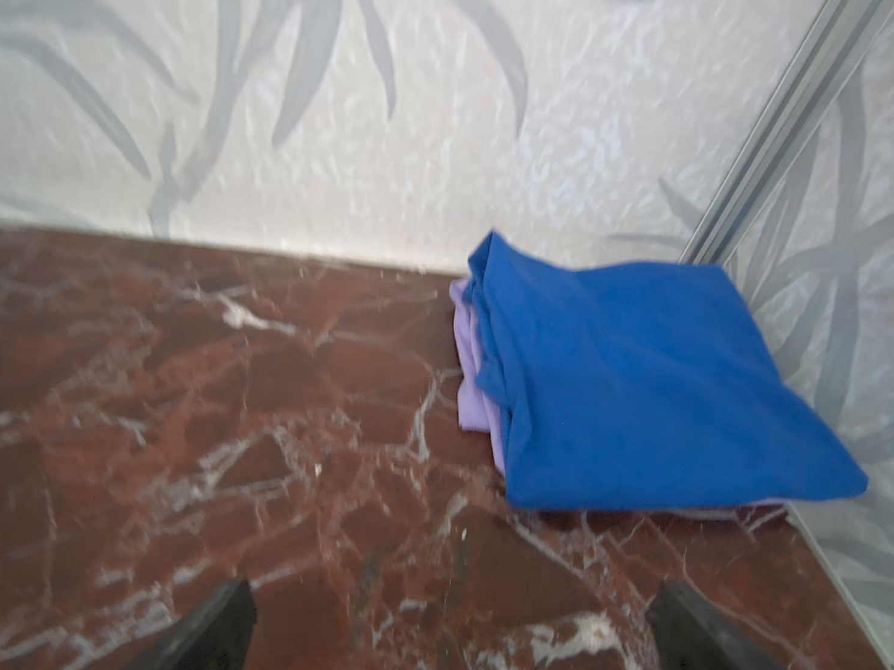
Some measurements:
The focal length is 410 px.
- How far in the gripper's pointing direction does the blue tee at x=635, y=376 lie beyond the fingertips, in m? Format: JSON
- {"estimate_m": 0.226}
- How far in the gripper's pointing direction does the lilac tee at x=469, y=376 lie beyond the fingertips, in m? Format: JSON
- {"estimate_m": 0.228}
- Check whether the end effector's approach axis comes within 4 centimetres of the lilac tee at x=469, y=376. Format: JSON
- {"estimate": false}
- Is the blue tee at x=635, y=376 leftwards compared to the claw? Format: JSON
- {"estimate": false}
